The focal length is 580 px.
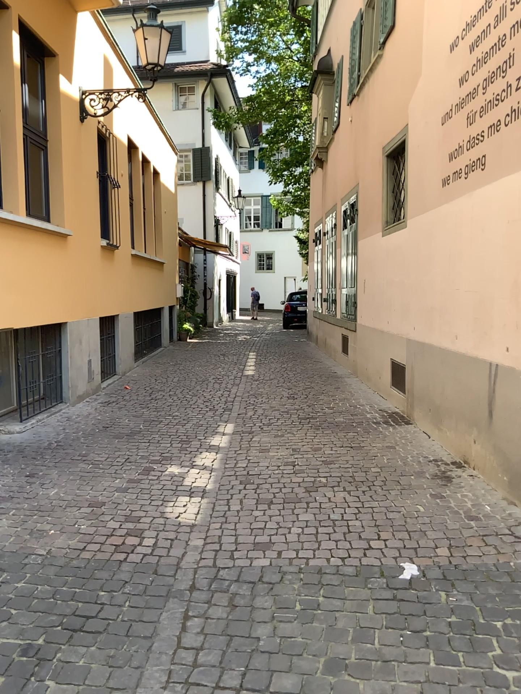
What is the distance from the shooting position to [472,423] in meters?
4.54

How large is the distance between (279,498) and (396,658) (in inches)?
71.8

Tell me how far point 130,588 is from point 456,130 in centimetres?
412

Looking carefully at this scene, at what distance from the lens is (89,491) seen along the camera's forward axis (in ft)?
13.8

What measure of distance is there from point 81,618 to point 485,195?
3.79 metres

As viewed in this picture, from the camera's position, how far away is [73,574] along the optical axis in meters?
3.01

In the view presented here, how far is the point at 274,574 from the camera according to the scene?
9.96 feet

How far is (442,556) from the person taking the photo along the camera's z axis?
317 cm

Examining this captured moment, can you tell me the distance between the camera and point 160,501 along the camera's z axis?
405 cm

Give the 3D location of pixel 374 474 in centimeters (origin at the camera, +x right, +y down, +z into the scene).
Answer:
(88, 101, 453)

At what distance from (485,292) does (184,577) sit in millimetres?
2923

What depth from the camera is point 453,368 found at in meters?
4.88

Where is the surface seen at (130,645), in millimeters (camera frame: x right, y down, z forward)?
(-554, 1269, 2441)

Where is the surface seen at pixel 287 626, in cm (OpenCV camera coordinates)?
(12, 125, 258)

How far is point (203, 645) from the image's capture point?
245cm

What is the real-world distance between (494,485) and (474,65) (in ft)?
10.3

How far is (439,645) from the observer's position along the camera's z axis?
7.91 feet
